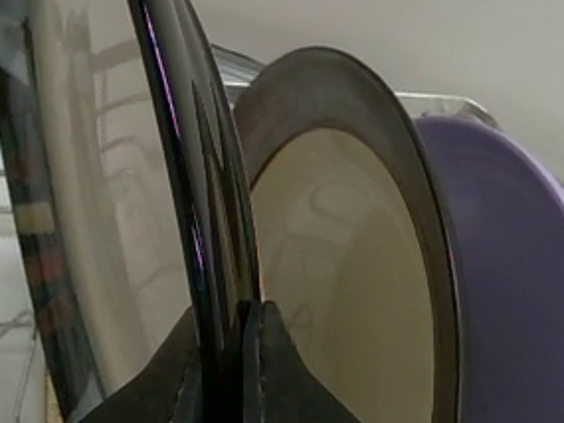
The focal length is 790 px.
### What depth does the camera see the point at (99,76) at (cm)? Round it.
About 21 centimeters from the camera.

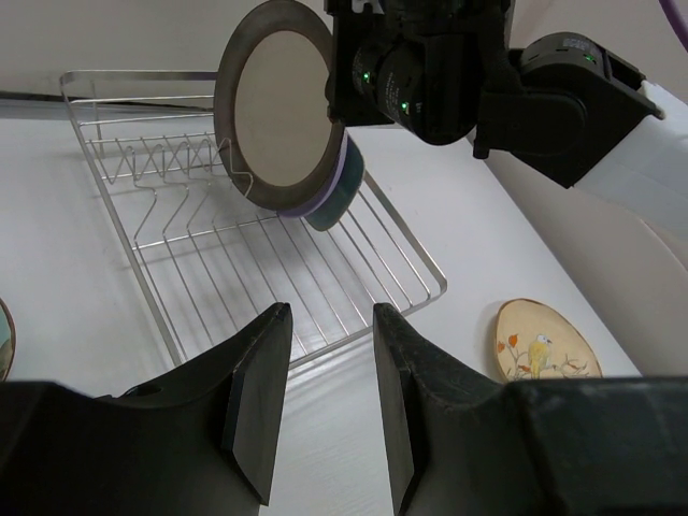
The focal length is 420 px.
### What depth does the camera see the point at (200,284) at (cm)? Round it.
About 49 centimeters from the camera.

